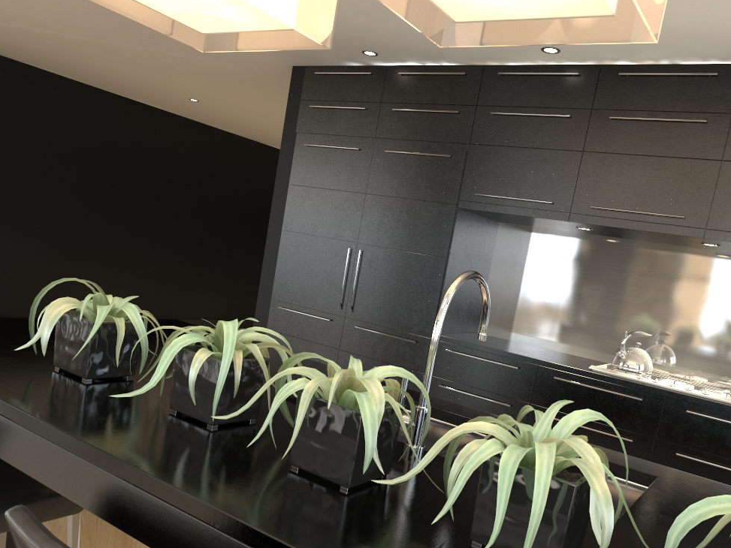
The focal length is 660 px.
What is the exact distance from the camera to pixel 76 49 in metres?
5.87

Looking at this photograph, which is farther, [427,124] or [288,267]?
[288,267]

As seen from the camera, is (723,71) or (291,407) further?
(723,71)

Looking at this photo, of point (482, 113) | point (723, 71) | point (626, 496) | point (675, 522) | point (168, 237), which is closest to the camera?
point (675, 522)

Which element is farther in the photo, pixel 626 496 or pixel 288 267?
pixel 288 267

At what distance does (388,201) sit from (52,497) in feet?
10.6

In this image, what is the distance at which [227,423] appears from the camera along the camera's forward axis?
1.43 metres

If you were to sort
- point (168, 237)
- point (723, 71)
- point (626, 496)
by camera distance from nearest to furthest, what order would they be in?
point (626, 496) → point (723, 71) → point (168, 237)

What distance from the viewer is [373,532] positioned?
0.99m

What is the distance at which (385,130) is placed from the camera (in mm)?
4589

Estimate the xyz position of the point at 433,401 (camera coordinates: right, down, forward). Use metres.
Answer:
(0.21, 0.40, 2.03)

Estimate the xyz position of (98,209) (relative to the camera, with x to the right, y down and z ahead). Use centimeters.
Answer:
(-309, -74, 781)

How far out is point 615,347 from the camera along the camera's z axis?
14.1 ft

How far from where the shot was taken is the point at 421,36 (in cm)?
393

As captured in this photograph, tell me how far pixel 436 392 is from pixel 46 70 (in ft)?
18.1

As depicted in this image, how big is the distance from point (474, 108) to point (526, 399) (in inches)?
71.8

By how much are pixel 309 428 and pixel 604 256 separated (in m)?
3.63

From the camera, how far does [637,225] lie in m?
3.64

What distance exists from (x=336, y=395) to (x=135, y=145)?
7.58 m

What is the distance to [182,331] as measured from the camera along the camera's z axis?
1.44 metres

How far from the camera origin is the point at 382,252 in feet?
14.9

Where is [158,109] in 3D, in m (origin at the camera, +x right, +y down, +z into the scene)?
(-2.51, -1.98, 8.30)

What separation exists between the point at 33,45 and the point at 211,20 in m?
4.86
